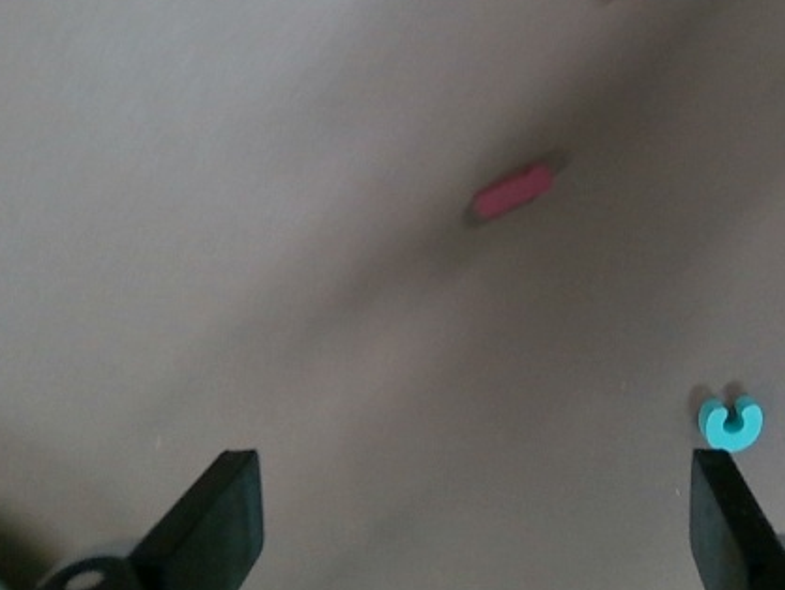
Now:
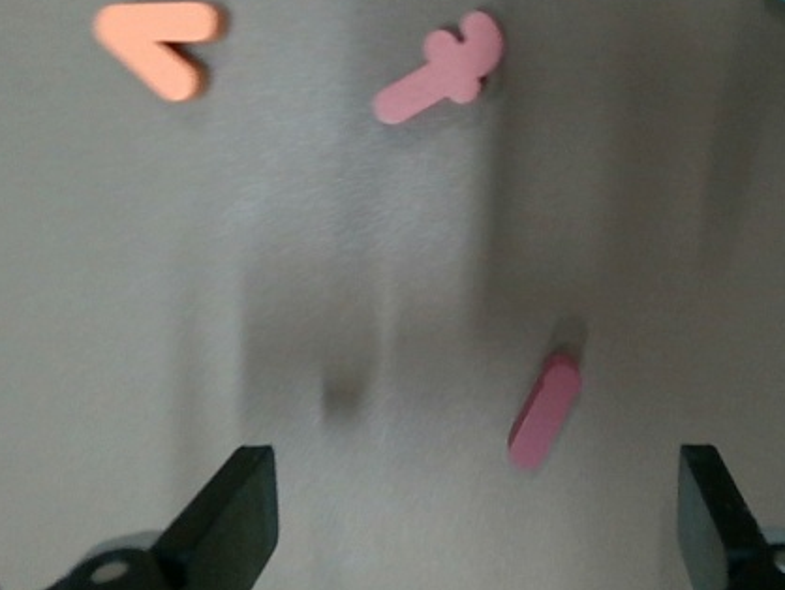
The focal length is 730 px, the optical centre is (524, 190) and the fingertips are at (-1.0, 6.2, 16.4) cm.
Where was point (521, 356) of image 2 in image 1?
[523, 150]
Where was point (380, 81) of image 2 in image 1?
out of view
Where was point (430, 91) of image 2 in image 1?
out of view
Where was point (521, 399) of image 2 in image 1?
[503, 175]
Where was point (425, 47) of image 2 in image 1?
out of view
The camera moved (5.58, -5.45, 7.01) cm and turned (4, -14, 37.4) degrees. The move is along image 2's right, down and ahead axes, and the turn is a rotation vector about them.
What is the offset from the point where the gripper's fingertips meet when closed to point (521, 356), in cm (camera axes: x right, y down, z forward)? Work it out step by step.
Match in image 1: (523, 150)
Lens distortion: small
Without the rotation = (523, 150) rotated by (-4, 14, -37.4) degrees = (683, 149)
Parallax in y = 149 - 356 = -207 px
Pixels from centre = 149 - 190 = -41 px
Depth = (focal length · move down - pixels from centre · move ahead) / parallax = (730 · (-5.45) - (-41) · 7.01) / (-207) = (-3978.5 - (-287.41)) / (-207) = -3691.09 / (-207) = 17.8 cm
Right of the camera = (x - centre x) · depth / focal length = (521 - 524) · 17.8 / 730 = -0.1 cm
Down from the camera = (y - centre y) · depth / focal length = (356 - 190) · 17.8 / 730 = 4.0 cm
Offset = (right, down, depth) - fingertips = (-0.1, 4.0, 17.8) - (-1.0, 6.2, 16.4) = (0.9, -2.2, 1.4) cm
Is that point where the fingertips would close? no
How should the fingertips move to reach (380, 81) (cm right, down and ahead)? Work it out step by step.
Match in image 1: out of view, so can't triangulate
Estimated depth ≈ 17.2 cm
Right of the camera = (x - centre x) · depth / focal length = (380 - 524) · 17.2 / 730 = -3.4 cm
Down from the camera = (y - centre y) · depth / focal length = (81 - 190) · 17.2 / 730 = -2.6 cm
Offset = (right, down, depth) - fingertips = (-3.4, -2.6, 17.2) - (-1.0, 6.2, 16.4) = (-2.4, -8.8, 0.8) cm
Is that point where the fingertips would close? no
